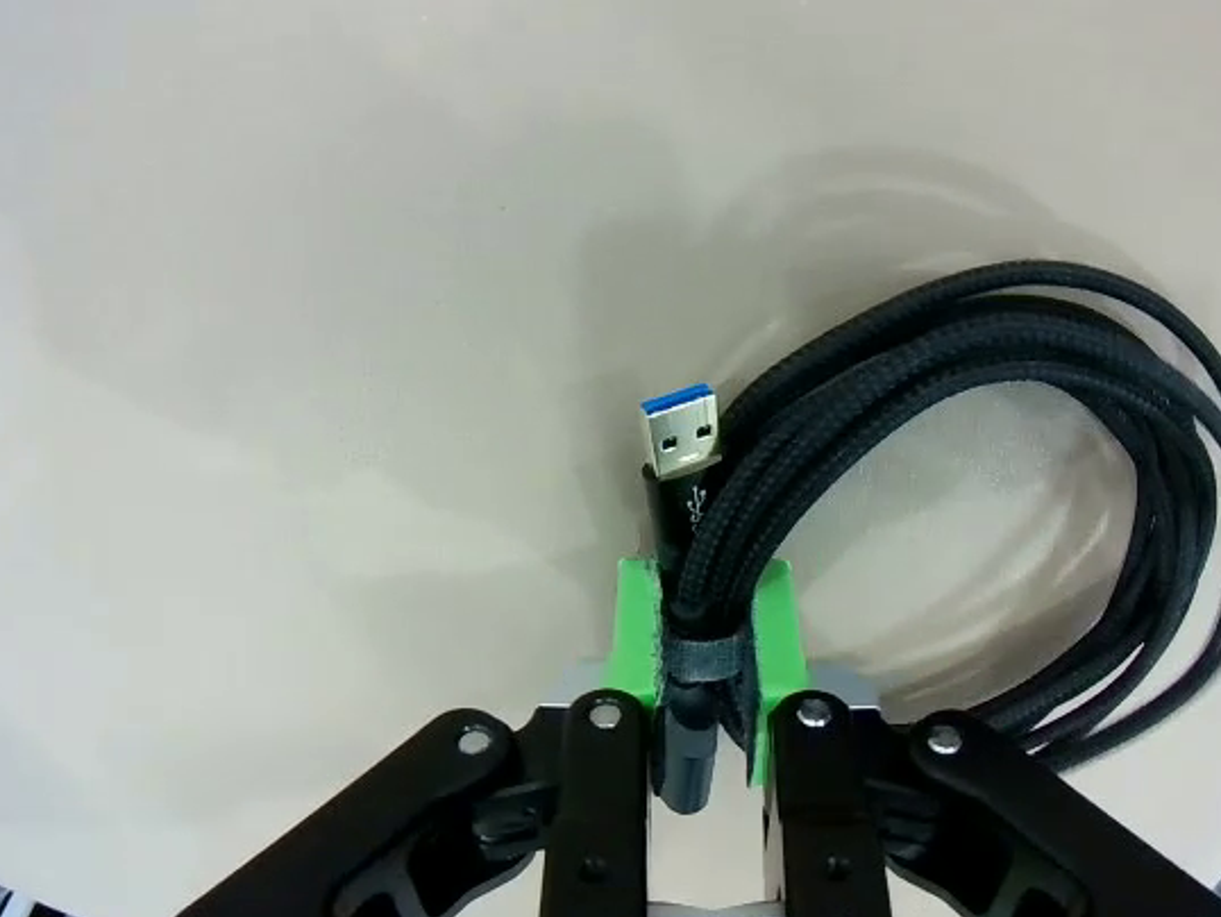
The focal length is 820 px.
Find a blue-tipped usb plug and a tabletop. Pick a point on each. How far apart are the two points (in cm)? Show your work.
Blue-tipped usb plug: pixel (681, 436), depth ≈ 12.8 cm
Tabletop: pixel (284, 194), depth ≈ 12.8 cm
Gap in the image plane ≈ 8.1 cm
Depth gap = 12.8 - 12.8 = 0.0 cm
Distance = √(gap in the image plane² + depth gap²) = √(8.1² + 0.0²) = 8.1 cm
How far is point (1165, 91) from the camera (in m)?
0.126
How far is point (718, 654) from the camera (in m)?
0.136
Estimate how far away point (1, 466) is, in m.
0.146
